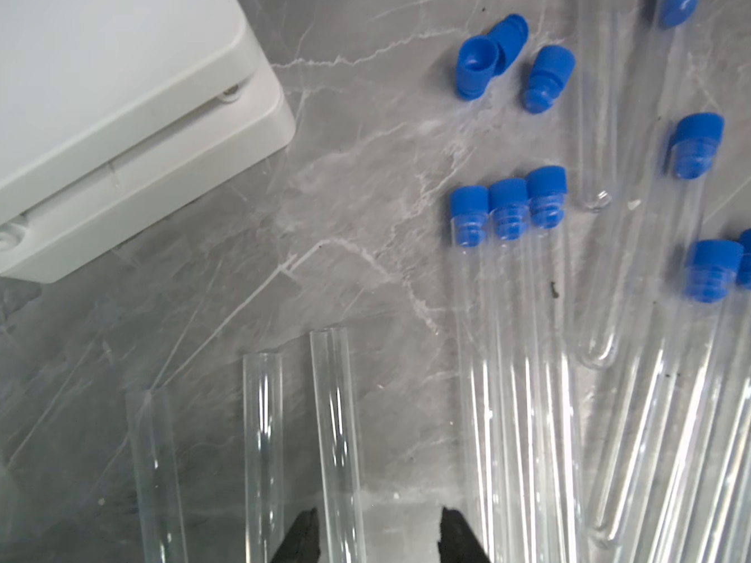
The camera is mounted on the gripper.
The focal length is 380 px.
What offset, measured in the gripper's frame, separates the fingertips from the blue stopper at 554,65? (Unit: cm) A rough figure will do. Digits only. Positive means right and down and forward.
[+7, -10, +12]

Where does the tube at 146,404 sit, left or right, with respect to the gripper?
left

How much approach distance remains between the fingertips and the tube at 146,404? (Unit: cm) A rough figure will do. Digits only.
7

